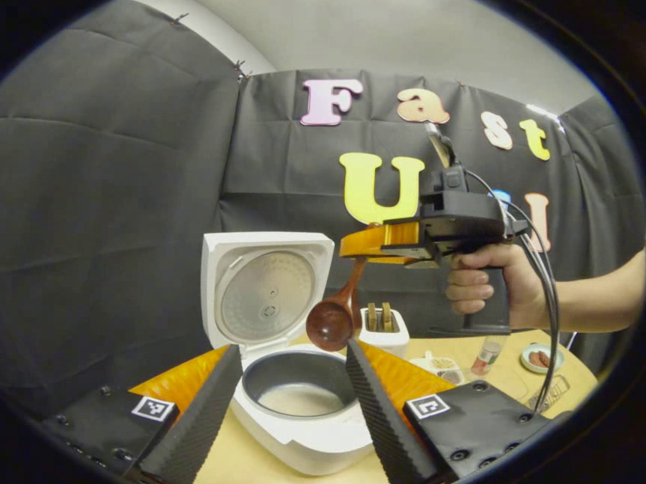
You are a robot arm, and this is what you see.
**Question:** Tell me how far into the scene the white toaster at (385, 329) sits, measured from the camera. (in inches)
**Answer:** I'd say 23.7 inches.

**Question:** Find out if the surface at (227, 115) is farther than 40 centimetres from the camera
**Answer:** Yep.

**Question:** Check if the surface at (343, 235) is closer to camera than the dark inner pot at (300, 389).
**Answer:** Nope.

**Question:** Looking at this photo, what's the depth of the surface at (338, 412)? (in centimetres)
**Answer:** Roughly 28.5 centimetres.

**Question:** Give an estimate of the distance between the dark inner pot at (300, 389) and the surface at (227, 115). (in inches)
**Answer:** Straight line: 49.8 inches.

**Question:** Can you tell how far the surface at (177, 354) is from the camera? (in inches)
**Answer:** Roughly 28.6 inches from the viewpoint.

